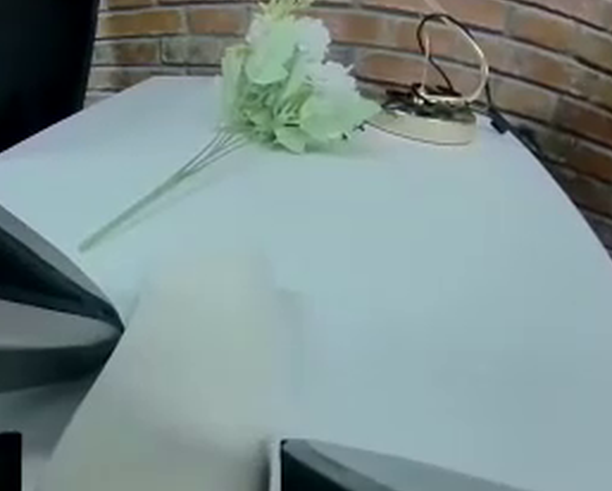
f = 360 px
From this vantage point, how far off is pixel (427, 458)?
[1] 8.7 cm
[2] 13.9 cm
[2]
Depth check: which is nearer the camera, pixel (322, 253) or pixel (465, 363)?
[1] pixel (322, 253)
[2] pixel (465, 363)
[2]
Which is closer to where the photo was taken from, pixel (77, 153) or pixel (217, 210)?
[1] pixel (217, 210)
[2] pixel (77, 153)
[1]
